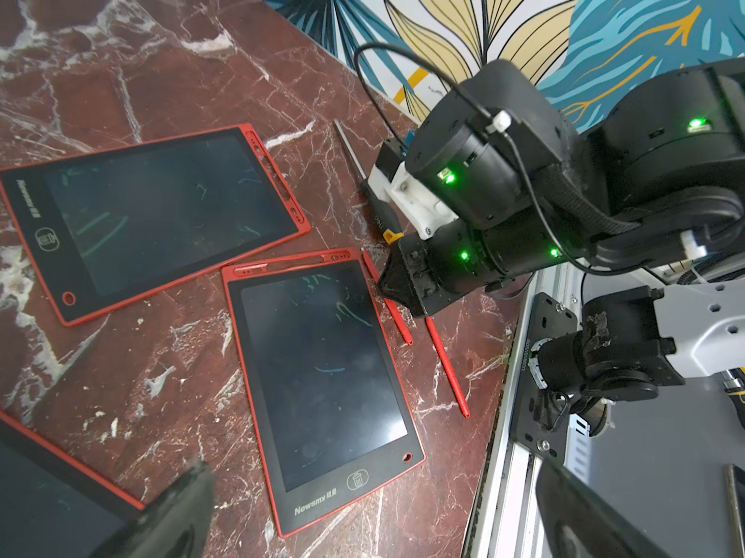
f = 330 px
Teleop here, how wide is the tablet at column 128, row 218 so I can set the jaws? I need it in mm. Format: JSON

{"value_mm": 143}

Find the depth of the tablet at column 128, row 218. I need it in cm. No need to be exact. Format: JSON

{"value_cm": 30}

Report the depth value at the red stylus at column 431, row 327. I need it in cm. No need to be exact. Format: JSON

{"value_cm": 38}

